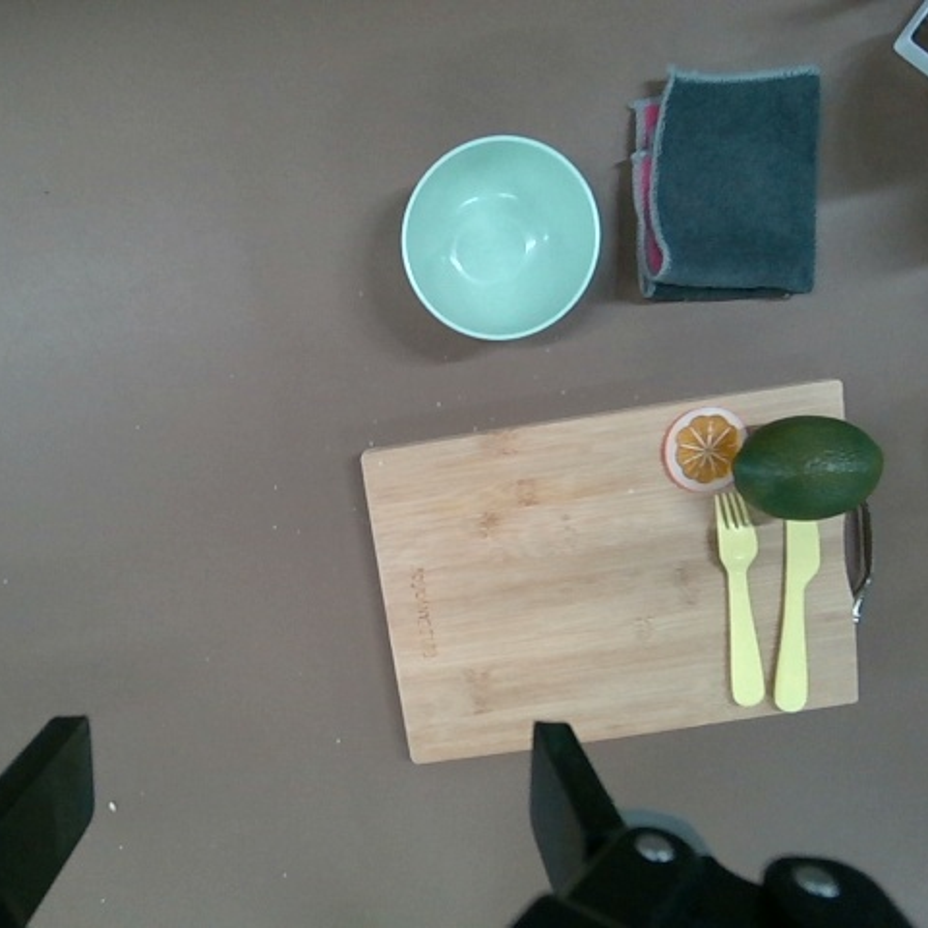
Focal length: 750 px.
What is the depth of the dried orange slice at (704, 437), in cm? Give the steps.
Real size ≈ 5.7 cm
Edge pixels: (689, 487), (714, 406)
Apparent size = sqrt((714 - 689)^2 + (487 - 406)^2) = 85 px
Depth = focal length * real size / apparent size = 750 * 5.7 / 85 = 50.3 cm
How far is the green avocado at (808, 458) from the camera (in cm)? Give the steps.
Real size ≈ 6.3 cm
Edge pixels: (808, 416), (808, 519)
Apparent size = 519 - 416 = 103 px
Depth = focal length * real size / apparent size = 750 * 6.3 / 103 = 45.9 cm
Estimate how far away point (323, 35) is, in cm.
48.3
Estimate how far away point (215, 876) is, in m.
0.591
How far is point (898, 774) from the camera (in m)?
0.557
